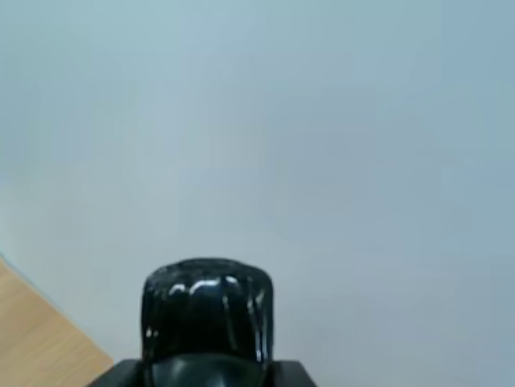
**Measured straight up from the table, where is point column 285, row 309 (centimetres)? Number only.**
23.1

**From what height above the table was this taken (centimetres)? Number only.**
47.5

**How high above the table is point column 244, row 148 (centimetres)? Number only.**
32.1

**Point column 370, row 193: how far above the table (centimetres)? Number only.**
33.5

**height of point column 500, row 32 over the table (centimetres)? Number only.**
41.5

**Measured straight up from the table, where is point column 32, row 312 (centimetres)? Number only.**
0.0

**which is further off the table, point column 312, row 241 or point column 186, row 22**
point column 186, row 22

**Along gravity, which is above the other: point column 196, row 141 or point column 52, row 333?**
point column 196, row 141

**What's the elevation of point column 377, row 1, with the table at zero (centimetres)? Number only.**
41.0

